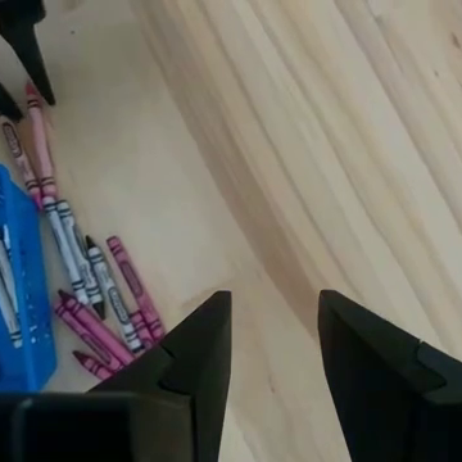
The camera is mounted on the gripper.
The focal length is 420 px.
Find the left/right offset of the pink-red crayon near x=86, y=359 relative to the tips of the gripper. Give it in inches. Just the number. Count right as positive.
-4.7
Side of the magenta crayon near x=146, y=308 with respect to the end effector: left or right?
left
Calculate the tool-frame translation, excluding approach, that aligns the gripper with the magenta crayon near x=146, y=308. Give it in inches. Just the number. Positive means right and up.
(-3.0, -3.9)
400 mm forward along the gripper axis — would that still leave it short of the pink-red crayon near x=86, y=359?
No.
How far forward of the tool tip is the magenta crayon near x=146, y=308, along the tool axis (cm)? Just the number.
16.3
